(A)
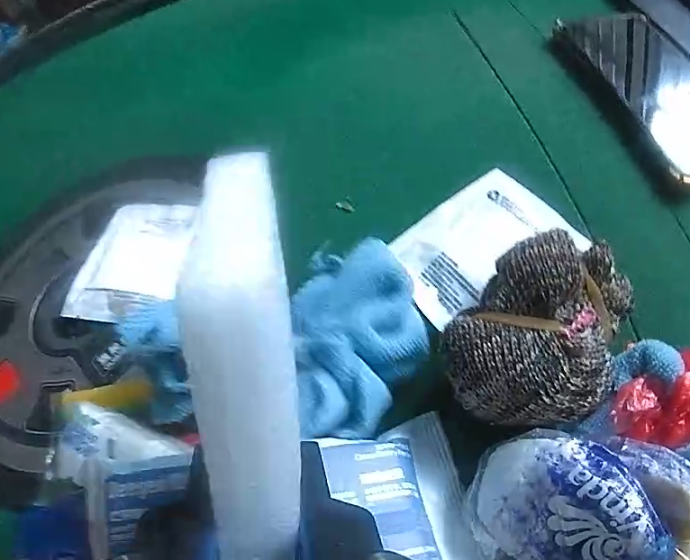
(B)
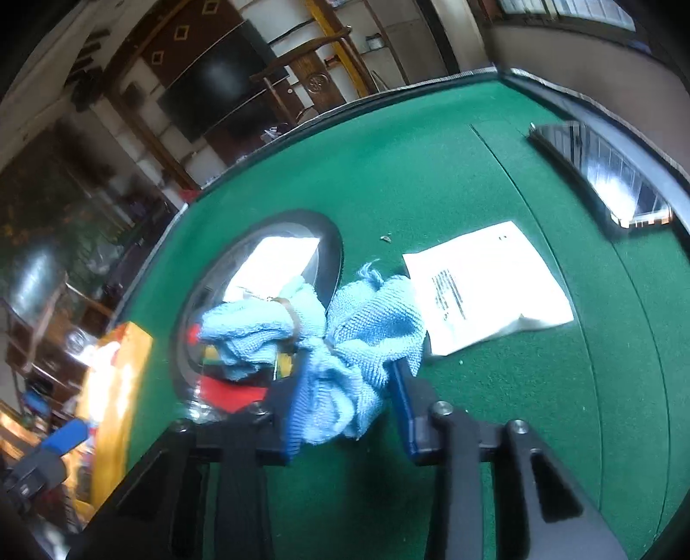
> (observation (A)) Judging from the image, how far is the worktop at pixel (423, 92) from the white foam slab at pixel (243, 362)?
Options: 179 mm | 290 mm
290 mm
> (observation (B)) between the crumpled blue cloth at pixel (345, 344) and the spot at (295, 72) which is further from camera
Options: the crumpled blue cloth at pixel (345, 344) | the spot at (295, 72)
the spot at (295, 72)
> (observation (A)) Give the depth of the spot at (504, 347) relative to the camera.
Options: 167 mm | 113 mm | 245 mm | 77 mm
167 mm
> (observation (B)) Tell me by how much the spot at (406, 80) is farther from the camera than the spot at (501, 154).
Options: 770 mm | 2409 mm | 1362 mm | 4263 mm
1362 mm
